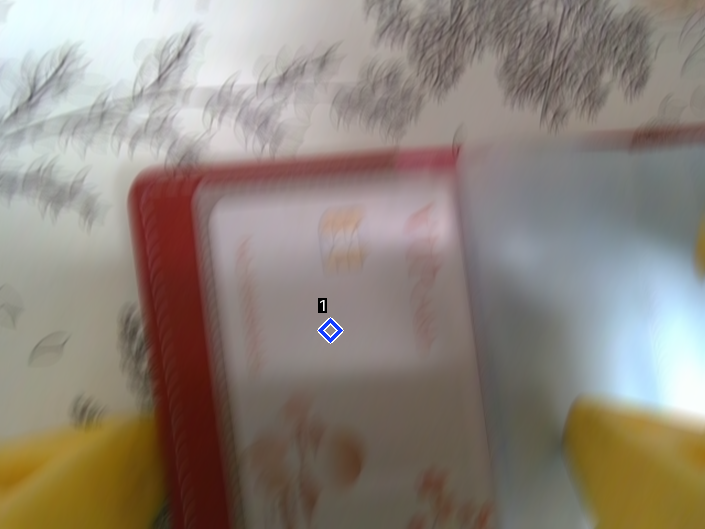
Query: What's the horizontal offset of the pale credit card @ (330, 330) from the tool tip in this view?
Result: Left 0.7 cm.
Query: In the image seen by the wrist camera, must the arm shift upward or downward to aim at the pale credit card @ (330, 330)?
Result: Up.
